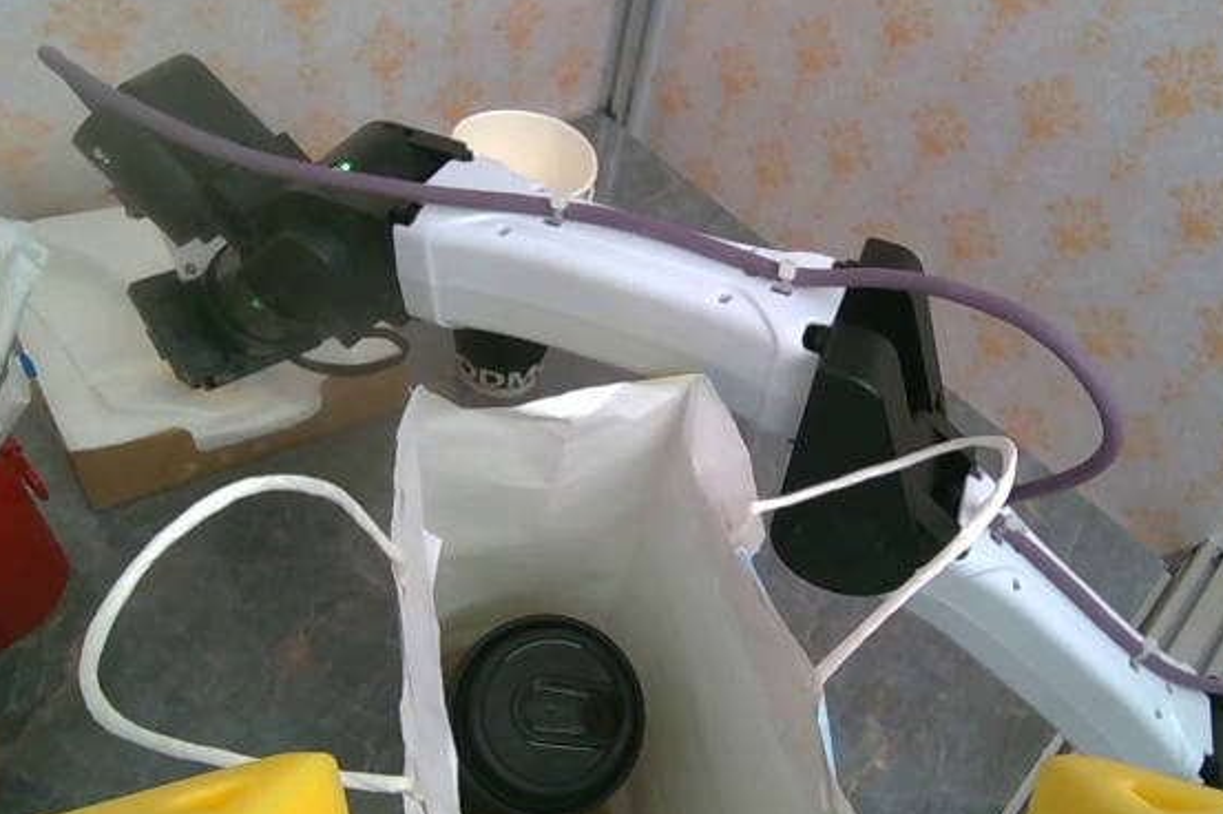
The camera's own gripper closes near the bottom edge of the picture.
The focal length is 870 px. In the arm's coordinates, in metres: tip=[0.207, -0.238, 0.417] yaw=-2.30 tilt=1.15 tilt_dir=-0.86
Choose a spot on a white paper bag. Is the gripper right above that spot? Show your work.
White paper bag: pixel (578, 496)
Spot straight below the gripper: below the picture
Error right in the picture ~ 0.009 m
Error up in the picture ~ 0.190 m
Picture right, in the arm's axes = (cos(yaw), sin(yaw)) = (cos(-2.30), sin(-2.30)) = (-0.666, -0.746)
Picture up, in the arm's axes = (-sin(yaw), cos(yaw)) = (0.746, -0.666)
Move = error right * picture right + error up * picture up = 0.009 * (-0.666, -0.746) + 0.190 * (0.746, -0.666) = (0.136, -0.133) m
New position = tip + move = (0.207, -0.238) + (0.136, -0.133) = (0.343, -0.371) m
Distance to move = sqrt(0.136**2 + (-0.133)**2) = 0.190 m
Lined up (within 0.02 m)? 0.190 >= 0.02, so no
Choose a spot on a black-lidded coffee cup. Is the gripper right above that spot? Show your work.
Black-lidded coffee cup: pixel (549, 711)
Spot straight below the gripper: below the picture
Error right in the picture ~ 0.013 m
Error up in the picture ~ 0.125 m
Picture right, in the arm's axes = (cos(yaw), sin(yaw)) = (cos(-2.30), sin(-2.30)) = (-0.666, -0.746)
Picture up, in the arm's axes = (-sin(yaw), cos(yaw)) = (0.746, -0.666)
Move = error right * picture right + error up * picture up = 0.013 * (-0.666, -0.746) + 0.125 * (0.746, -0.666) = (0.085, -0.093) m
New position = tip + move = (0.207, -0.238) + (0.085, -0.093) = (0.292, -0.331) m
Distance to move = sqrt(0.085**2 + (-0.093)**2) = 0.126 m
Lined up (within 0.02 m)? 0.126 >= 0.02, so no
